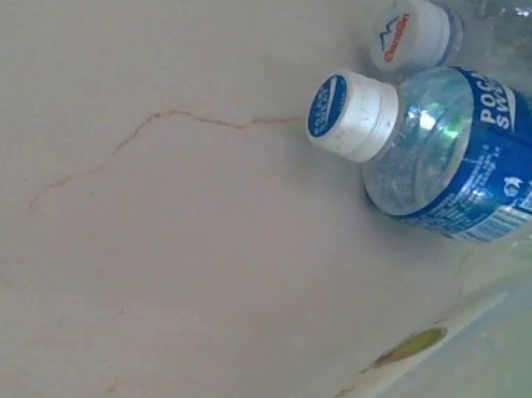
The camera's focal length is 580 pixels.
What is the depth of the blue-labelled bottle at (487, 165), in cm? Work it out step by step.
Physical span ≈ 5.8 cm
Endpoints: (463, 239), (513, 90)
Apparent span = sqrt((513 - 463)^2 + (239 - 90)^2) = 157 px
Depth = focal length * physical span / apparent span = 580 * 5.8 / 157 = 21.4 cm
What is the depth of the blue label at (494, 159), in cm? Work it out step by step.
Physical span ≈ 5.9 cm
Endpoints: (464, 239), (519, 93)
Apparent span = sqrt((519 - 464)^2 + (239 - 93)^2) = 156 px
Depth = focal length * physical span / apparent span = 580 * 5.9 / 156 = 21.9 cm
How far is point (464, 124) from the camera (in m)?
0.205
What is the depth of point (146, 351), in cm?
19.3
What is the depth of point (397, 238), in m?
0.256
